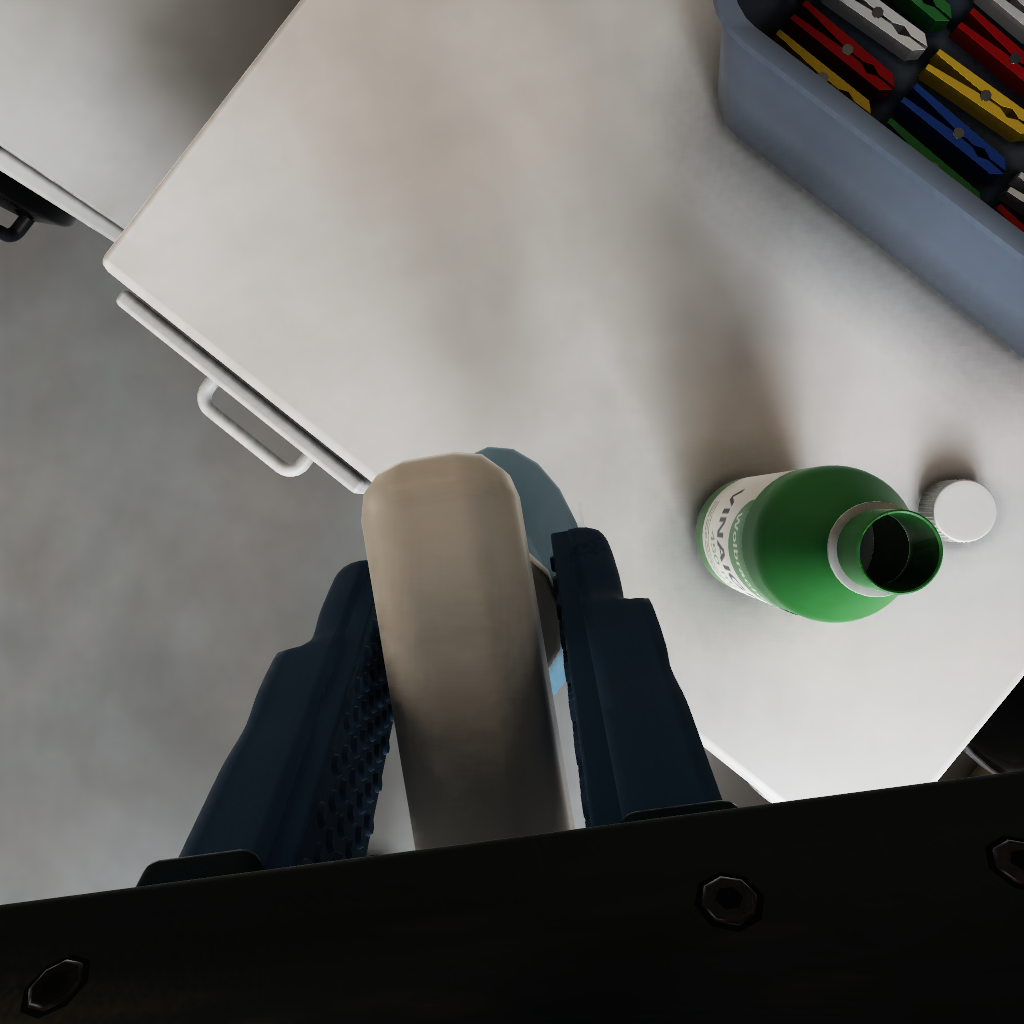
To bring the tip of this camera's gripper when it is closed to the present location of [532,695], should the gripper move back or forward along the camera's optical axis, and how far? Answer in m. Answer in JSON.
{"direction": "back", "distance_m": 0.041}

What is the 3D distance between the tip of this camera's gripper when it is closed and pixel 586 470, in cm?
31.4

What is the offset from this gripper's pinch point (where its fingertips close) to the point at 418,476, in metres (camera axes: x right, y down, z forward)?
(-0.007, -0.020, -0.041)

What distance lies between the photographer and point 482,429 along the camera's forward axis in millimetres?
461

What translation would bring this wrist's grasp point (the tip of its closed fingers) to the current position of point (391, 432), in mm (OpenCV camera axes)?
(-66, -63, 312)

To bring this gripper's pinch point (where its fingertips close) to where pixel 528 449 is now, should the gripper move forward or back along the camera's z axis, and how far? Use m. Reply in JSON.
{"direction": "forward", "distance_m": 0.309}

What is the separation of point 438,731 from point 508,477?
1.57 inches

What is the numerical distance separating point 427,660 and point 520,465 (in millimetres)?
136

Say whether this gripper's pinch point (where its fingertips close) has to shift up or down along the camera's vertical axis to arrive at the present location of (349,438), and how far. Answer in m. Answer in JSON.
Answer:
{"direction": "up", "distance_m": 0.060}

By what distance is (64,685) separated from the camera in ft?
4.40

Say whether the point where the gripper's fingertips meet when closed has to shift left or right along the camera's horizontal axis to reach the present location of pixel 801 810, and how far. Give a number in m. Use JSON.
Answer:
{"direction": "right", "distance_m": 0.030}

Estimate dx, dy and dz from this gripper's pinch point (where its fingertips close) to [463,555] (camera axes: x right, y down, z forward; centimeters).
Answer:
(0.0, -0.9, -4.3)

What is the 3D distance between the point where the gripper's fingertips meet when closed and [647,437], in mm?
324

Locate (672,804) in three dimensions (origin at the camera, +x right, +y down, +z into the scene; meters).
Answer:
(0.017, 0.031, 0.080)

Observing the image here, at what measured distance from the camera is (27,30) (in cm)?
66.0

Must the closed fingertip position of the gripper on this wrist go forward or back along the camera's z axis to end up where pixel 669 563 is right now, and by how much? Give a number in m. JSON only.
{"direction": "forward", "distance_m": 0.306}

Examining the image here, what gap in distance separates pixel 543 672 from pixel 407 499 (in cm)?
3.3

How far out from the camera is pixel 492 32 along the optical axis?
1.510ft

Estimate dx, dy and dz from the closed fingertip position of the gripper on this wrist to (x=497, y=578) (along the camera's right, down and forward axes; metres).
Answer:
(0.005, -0.006, -0.043)

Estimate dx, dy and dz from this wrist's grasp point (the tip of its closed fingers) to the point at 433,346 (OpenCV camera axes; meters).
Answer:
(-0.041, -0.115, 0.310)
